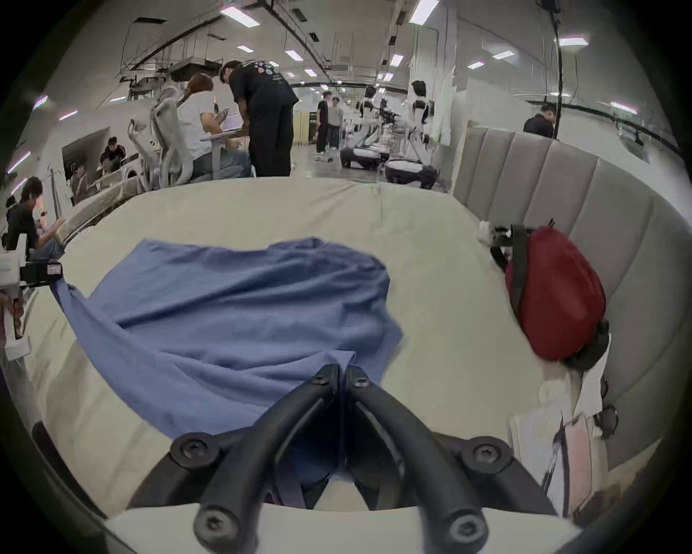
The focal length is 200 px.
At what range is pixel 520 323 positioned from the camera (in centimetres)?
27.7

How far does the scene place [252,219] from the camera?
492mm

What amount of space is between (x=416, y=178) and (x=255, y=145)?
2.024 metres

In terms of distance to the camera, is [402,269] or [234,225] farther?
[234,225]

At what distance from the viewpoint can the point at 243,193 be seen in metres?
0.668

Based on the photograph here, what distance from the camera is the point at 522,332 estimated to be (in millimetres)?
265

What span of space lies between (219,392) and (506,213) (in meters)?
0.763

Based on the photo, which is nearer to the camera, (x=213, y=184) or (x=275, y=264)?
(x=275, y=264)

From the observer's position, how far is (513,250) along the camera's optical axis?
0.308 m

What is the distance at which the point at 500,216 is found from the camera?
512 millimetres

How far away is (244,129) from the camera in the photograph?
117.1 centimetres

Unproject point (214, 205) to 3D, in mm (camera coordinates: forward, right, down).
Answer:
(576, -446, -242)

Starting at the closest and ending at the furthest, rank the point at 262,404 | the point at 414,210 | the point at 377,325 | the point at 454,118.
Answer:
the point at 262,404 → the point at 377,325 → the point at 414,210 → the point at 454,118

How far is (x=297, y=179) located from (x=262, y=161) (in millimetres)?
721

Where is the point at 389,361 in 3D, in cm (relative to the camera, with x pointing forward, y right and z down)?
(23.2, 5.2, 10.2)

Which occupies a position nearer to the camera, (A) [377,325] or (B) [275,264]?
(A) [377,325]

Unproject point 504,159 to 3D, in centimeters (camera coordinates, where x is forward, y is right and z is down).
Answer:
(45.1, 50.0, -37.2)

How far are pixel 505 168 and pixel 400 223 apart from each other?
0.404 m

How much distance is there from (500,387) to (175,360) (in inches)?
16.41

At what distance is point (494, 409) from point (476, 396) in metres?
0.033

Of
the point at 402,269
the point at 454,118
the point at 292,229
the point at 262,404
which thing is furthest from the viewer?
the point at 454,118

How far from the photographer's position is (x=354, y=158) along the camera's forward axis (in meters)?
3.146

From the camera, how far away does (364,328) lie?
249 millimetres
